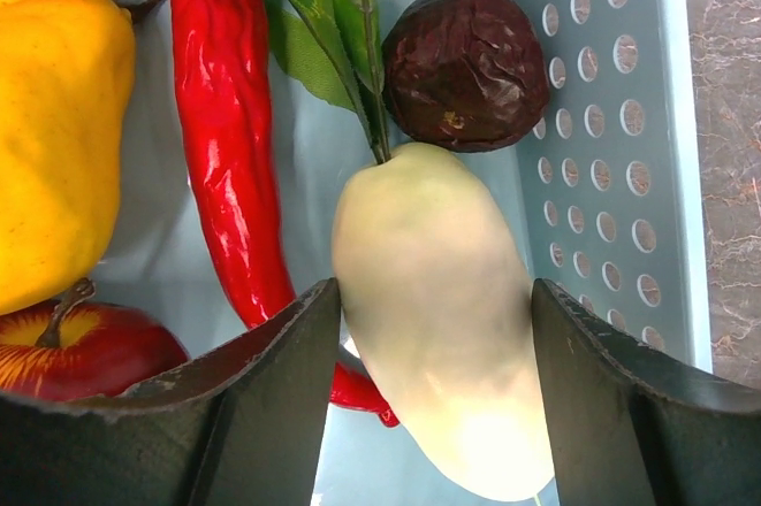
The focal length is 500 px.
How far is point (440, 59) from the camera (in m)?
0.13
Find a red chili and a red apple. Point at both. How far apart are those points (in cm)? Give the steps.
Red chili: pixel (220, 23), depth ≈ 13.2 cm
Red apple: pixel (70, 350), depth ≈ 11.4 cm
Gap across the image ≈ 8.7 cm
Depth gap = 13.2 - 11.4 = 1.8 cm
Straight-line distance = √(gap across the image² + depth gap²) = √(8.7² + 1.8²) = 8.9 cm
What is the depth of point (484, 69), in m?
0.13
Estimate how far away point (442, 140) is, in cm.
14.4
